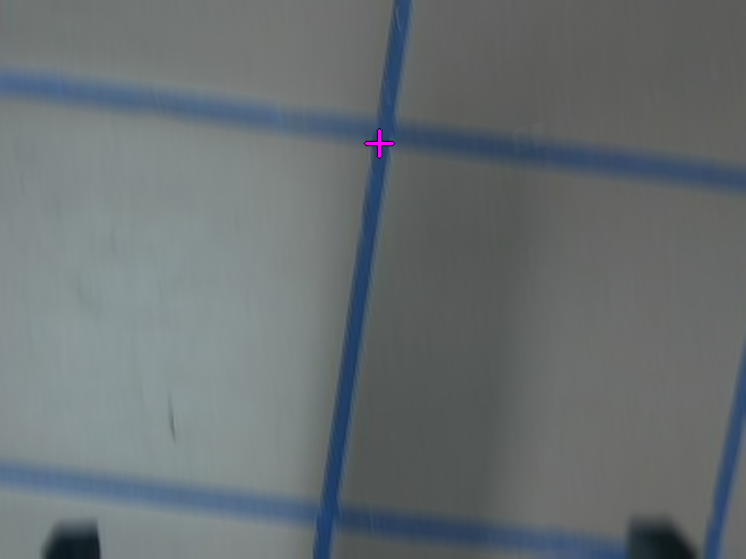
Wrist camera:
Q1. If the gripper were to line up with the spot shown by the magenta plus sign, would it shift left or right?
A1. right

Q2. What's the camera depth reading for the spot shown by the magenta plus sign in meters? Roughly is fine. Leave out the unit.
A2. 0.51

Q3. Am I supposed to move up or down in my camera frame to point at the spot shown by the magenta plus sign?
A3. up

